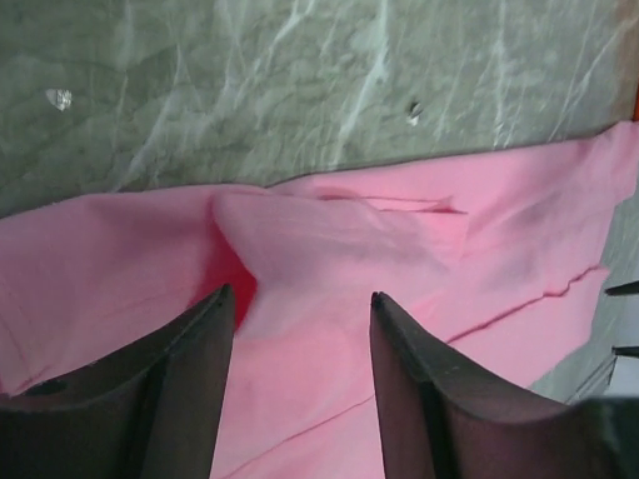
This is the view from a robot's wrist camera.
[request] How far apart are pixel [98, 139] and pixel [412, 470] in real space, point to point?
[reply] 13.7 centimeters
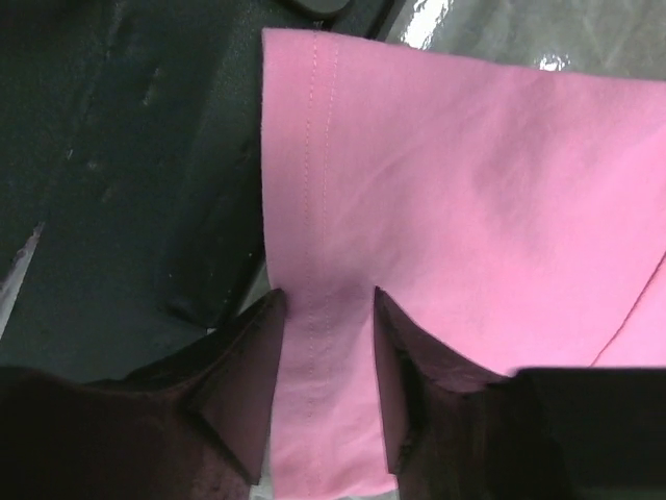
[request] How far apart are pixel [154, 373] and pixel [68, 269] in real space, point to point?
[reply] 8.1 centimeters
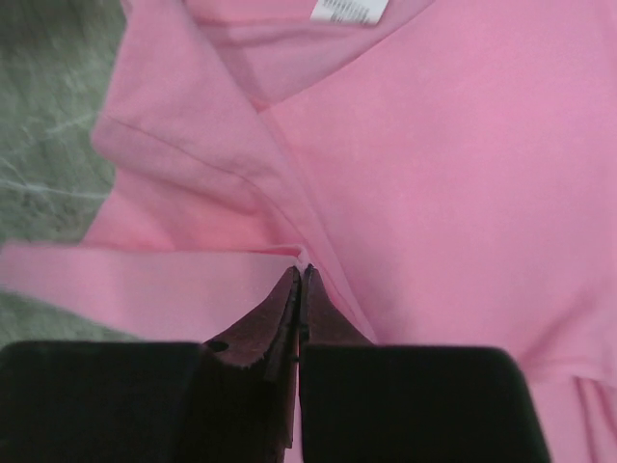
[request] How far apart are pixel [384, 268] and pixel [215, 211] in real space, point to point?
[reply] 9.3 centimeters
